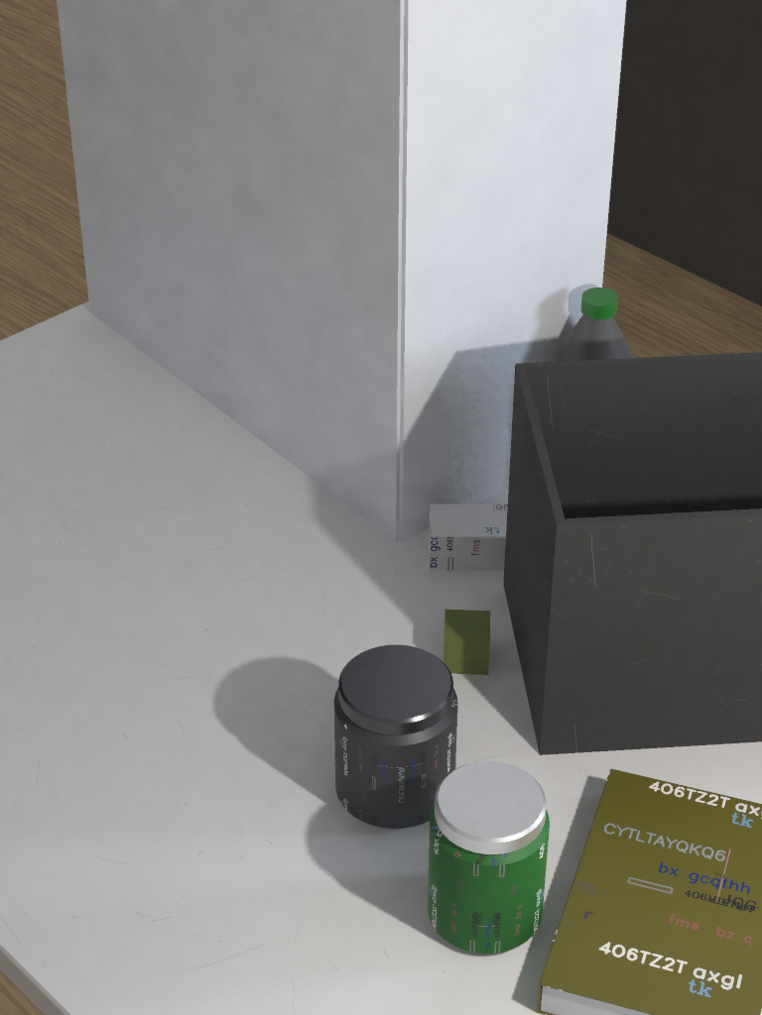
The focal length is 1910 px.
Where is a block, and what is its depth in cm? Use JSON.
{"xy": [466, 641], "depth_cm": 148.2}
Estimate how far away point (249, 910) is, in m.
1.314
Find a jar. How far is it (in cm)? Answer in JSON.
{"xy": [394, 734], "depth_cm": 131.3}
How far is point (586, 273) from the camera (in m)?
1.620
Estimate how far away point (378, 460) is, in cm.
160.4
